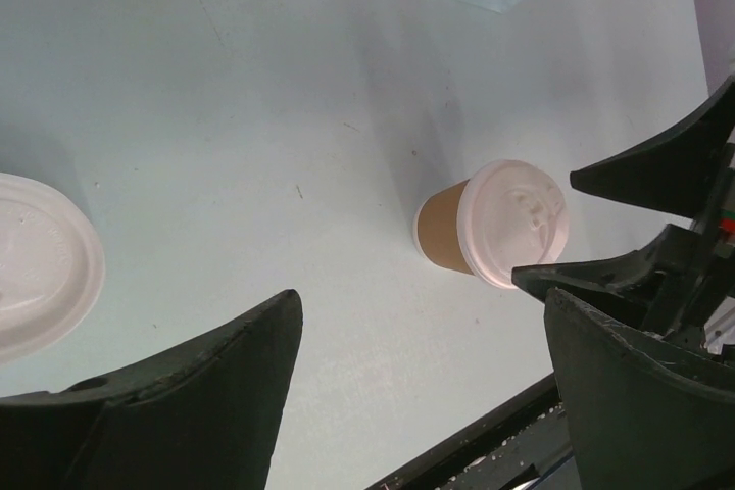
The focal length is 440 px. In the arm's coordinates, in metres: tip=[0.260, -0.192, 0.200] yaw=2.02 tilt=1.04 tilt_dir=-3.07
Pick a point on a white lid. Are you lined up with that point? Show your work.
White lid: at (47, 250)
Going straight down, the gripper lands at: (282, 283)
Gap right in the image ≈ -0.126 m
Gap up in the image ≈ 0.021 m
Image right, in the arm's axes = (cos(yaw), sin(yaw)) = (cos(2.02), sin(2.02)) = (-0.434, 0.901)
Image up, in the arm's axes = (-sin(yaw), cos(yaw)) = (-0.901, -0.434)
Move = gap right × image right + gap up × image up = -0.126 × (-0.434, 0.901) + 0.021 × (-0.901, -0.434) = (0.036, -0.123) m
Target = tip + move = (0.260, -0.192) + (0.036, -0.123) = (0.296, -0.315) m
Distance to move = √(0.036² + (-0.123)²) = 0.128 m
Lined up (within 0.02 m)? 0.128 ≥ 0.02, so no
